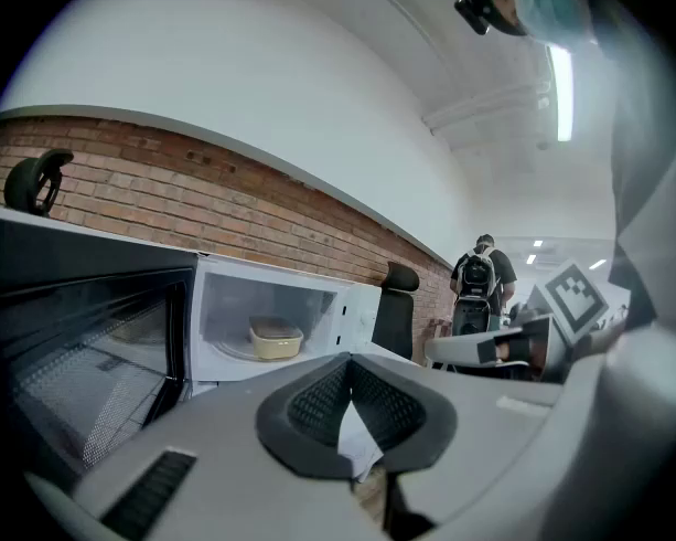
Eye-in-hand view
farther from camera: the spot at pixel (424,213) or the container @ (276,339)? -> The spot at pixel (424,213).
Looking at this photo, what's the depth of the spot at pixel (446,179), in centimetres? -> Approx. 157.1 cm.
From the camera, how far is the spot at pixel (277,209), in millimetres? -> Approx. 732 mm.
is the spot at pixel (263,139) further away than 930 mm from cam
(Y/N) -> N.
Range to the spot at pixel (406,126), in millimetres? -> Approx. 1107 mm.
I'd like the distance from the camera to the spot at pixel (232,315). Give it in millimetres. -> Approx. 493 mm.
